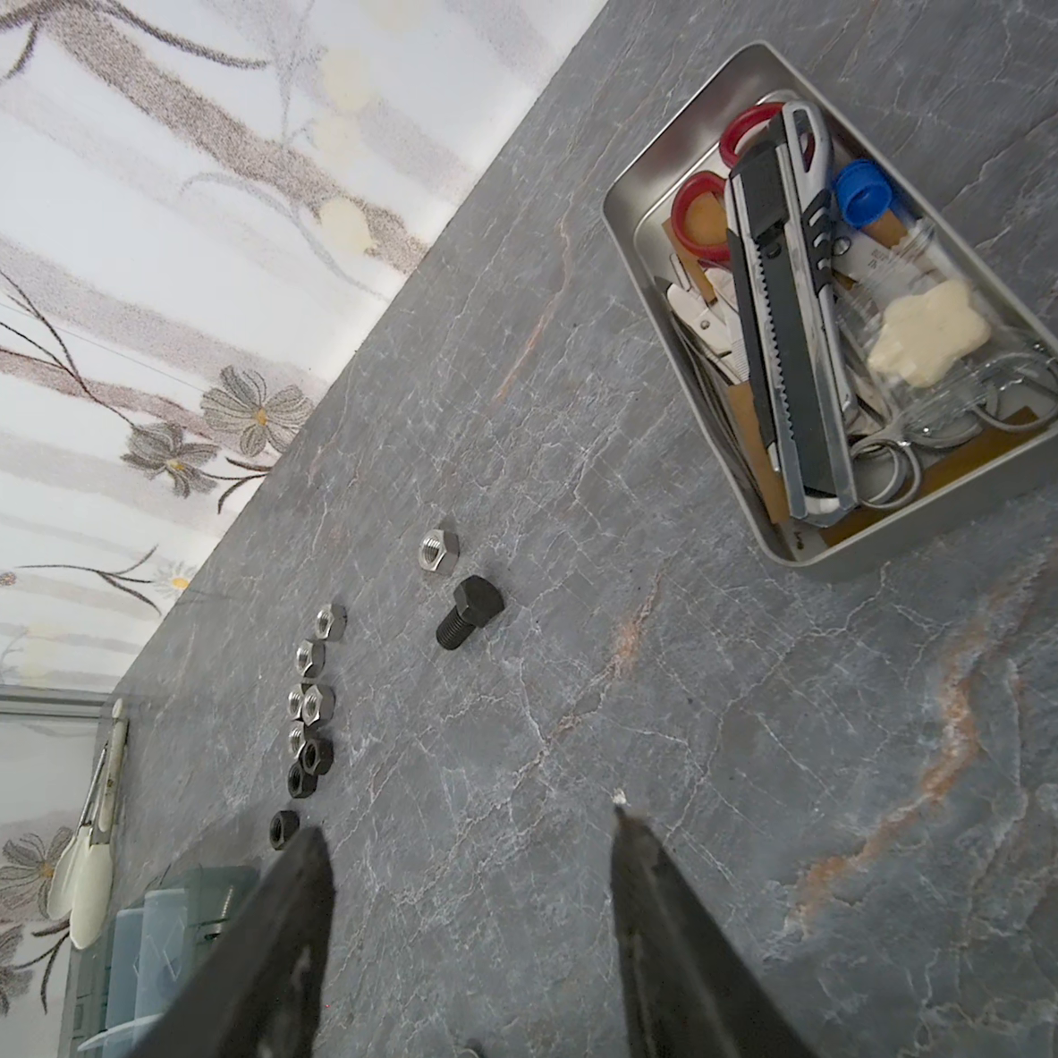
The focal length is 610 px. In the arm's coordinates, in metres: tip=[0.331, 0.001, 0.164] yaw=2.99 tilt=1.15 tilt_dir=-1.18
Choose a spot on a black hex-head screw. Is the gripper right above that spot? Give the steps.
Black hex-head screw: pixel (478, 597)
Going straight down, the gripper lands at: (843, 833)
Gap right in the image ≈ -0.141 m
Gap up in the image ≈ 0.101 m
Image right, in the arm's axes = (cos(yaw), sin(yaw)) = (cos(2.99), sin(2.99)) = (-0.989, 0.151)
Image up, in the arm's axes = (-sin(yaw), cos(yaw)) = (-0.151, -0.989)
Move = gap right * image right + gap up * image up = -0.141 * (-0.989, 0.151) + 0.101 * (-0.151, -0.989) = (0.124, -0.121) m
New position = tip + move = (0.331, 0.001) + (0.124, -0.121) = (0.455, -0.120) m
Distance to move = sqrt(0.124^2 + (-0.121)^2) = 0.173 m
Lined up (within 0.02 m)? 0.173 >= 0.02, so no
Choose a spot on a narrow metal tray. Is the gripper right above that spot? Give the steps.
Narrow metal tray: pixel (758, 76)
Going straight down, the gripper lands at: (843, 833)
Gap right in the image ≈ 0.043 m, ignoring height (the point only appears left of the landing spot because of the viewpoint)
Gap up in the image ≈ 0.270 m
Image right, in the arm's axes = (cos(yaw), sin(yaw)) = (cos(2.99), sin(2.99)) = (-0.989, 0.151)
Image up, in the arm's axes = (-sin(yaw), cos(yaw)) = (-0.151, -0.989)
Move = gap right * image right + gap up * image up = 0.043 * (-0.989, 0.151) + 0.270 * (-0.151, -0.989) = (-0.083, -0.261) m
New position = tip + move = (0.331, 0.001) + (-0.083, -0.261) = (0.248, -0.260) m
Distance to move = sqrt((-0.083)^2 + (-0.261)^2) = 0.274 m
Lined up (within 0.02 m)? 0.274 >= 0.02, so no
